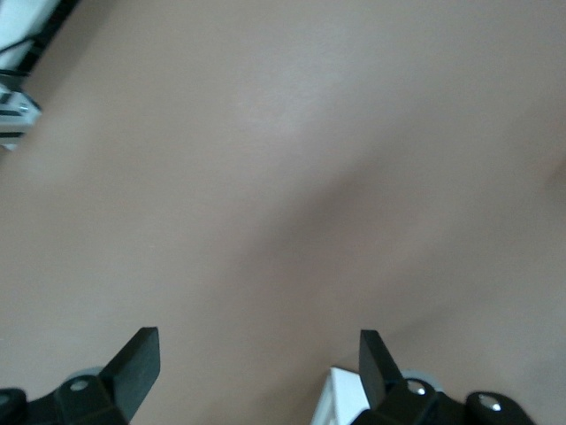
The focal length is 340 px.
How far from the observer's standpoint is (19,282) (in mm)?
533

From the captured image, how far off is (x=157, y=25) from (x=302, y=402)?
1.935ft

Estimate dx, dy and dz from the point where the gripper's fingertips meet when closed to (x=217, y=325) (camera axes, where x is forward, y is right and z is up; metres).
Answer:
(0.365, -0.093, -0.113)

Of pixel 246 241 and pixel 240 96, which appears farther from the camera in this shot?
pixel 246 241

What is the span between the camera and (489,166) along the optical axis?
446 mm

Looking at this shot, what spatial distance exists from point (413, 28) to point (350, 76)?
0.300 feet

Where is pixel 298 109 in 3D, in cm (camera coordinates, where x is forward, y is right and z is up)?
(44.4, 1.7, 13.6)

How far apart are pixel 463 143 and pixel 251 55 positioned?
0.296m

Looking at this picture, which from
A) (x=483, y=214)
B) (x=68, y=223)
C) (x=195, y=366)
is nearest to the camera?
(x=483, y=214)

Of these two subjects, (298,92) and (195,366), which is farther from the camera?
(195,366)

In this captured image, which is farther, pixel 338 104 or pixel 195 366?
pixel 195 366

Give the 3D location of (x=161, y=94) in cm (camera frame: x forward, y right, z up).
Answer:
(45.1, -16.4, 15.8)

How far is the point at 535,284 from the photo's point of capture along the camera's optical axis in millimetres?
480

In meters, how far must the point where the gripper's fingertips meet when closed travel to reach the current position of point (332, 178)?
0.327

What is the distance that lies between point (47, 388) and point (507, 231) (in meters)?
0.769

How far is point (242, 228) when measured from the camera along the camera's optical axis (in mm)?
489

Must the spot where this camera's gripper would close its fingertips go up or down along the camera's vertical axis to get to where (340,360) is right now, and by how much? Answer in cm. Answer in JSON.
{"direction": "down", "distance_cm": 16.8}

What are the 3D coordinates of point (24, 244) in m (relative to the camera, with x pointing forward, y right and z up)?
(0.516, -0.398, -0.047)

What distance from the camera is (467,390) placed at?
52.8 centimetres

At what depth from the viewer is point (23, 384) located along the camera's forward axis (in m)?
0.579

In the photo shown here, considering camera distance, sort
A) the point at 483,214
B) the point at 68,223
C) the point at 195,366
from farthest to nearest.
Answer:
the point at 195,366 > the point at 68,223 > the point at 483,214

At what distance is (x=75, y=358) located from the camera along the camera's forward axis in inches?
22.05

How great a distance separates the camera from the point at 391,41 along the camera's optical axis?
0.417 meters

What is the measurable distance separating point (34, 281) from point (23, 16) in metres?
0.374

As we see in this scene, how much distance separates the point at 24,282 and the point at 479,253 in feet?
2.249

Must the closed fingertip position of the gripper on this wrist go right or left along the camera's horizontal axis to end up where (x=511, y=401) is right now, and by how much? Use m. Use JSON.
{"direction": "right", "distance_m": 0.075}

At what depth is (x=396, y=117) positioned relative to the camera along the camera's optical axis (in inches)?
17.27
